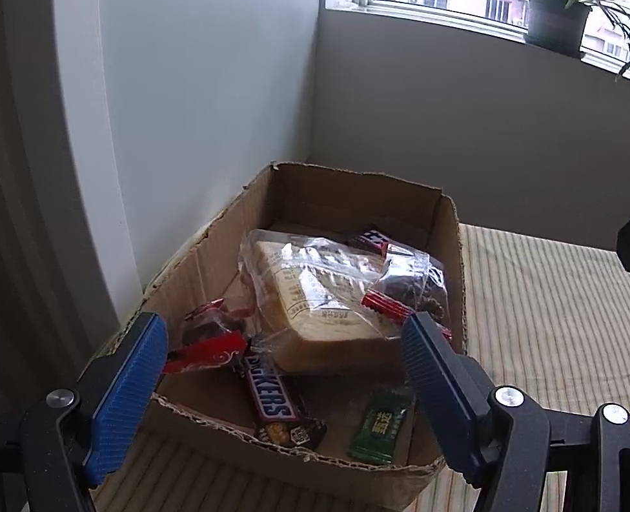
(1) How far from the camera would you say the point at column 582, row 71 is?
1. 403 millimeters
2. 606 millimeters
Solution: 2. 606 millimeters
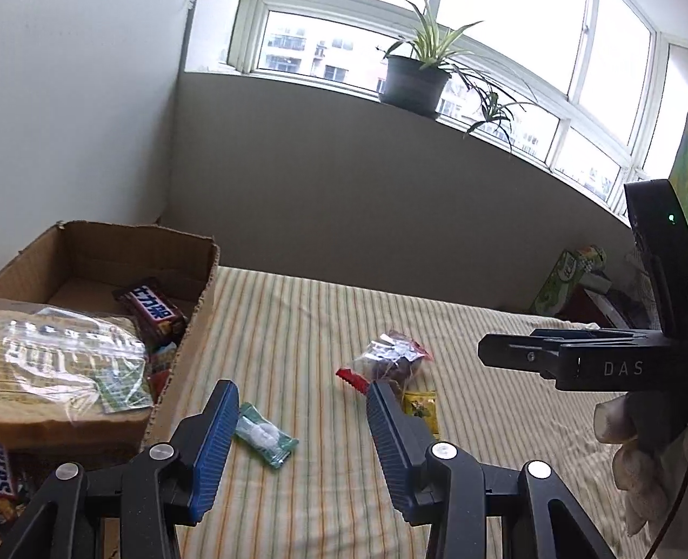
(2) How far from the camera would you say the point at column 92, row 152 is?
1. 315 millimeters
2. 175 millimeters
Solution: 1. 315 millimeters
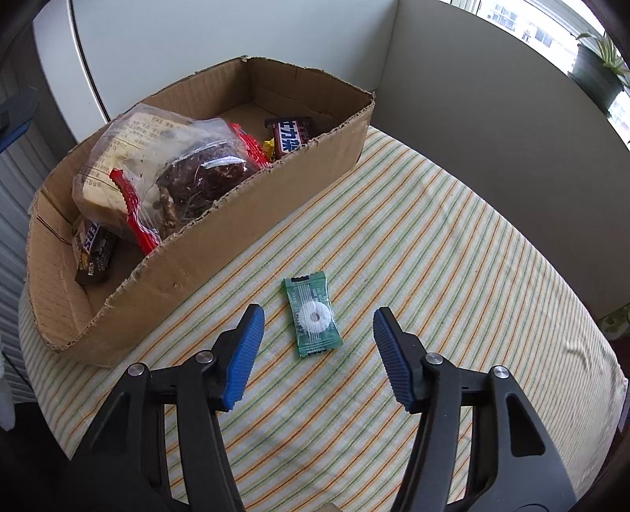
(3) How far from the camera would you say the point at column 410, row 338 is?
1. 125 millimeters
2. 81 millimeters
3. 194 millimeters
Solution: 2. 81 millimeters
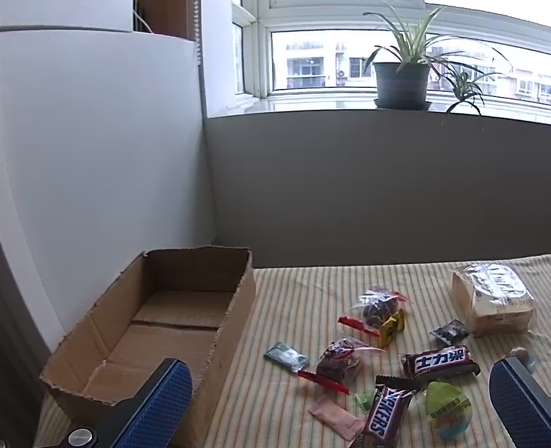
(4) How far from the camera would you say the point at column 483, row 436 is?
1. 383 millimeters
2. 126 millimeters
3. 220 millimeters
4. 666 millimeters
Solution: 3. 220 millimeters
